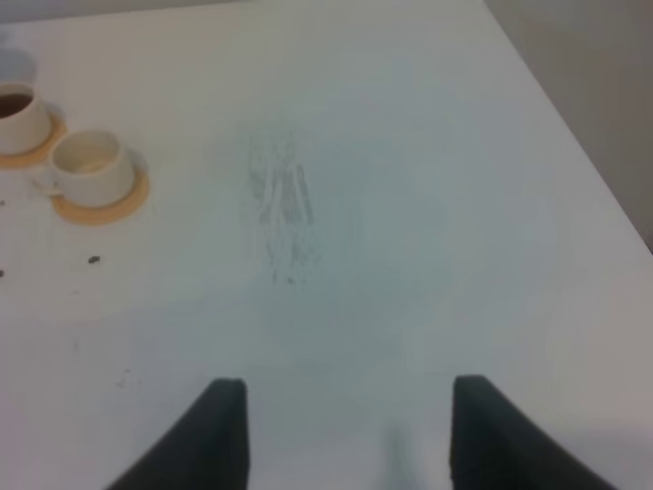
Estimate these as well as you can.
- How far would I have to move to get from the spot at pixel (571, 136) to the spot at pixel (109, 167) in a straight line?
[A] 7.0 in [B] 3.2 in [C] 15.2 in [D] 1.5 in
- [C] 15.2 in
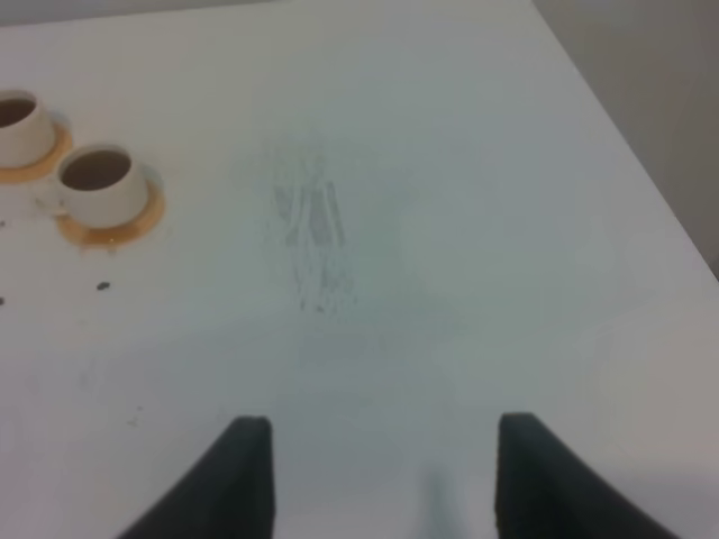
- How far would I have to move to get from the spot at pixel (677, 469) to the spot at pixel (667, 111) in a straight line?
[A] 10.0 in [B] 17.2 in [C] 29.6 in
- [C] 29.6 in
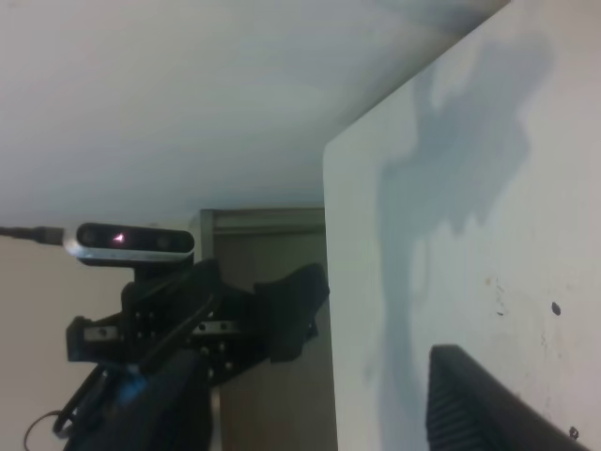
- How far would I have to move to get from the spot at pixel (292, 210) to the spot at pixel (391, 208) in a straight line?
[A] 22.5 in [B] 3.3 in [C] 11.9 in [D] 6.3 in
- [A] 22.5 in
